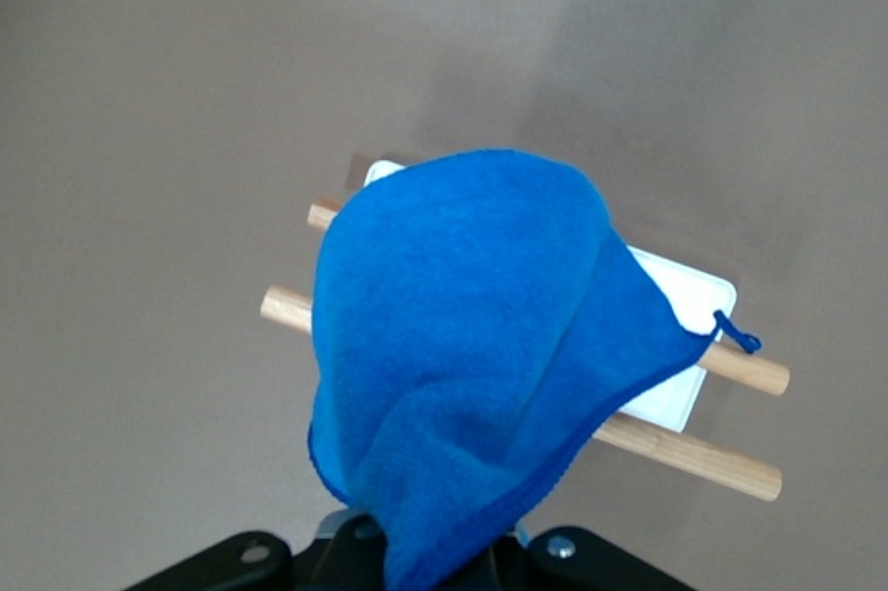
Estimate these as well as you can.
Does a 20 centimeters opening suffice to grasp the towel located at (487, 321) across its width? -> Yes
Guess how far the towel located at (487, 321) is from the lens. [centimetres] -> 16.3 centimeters
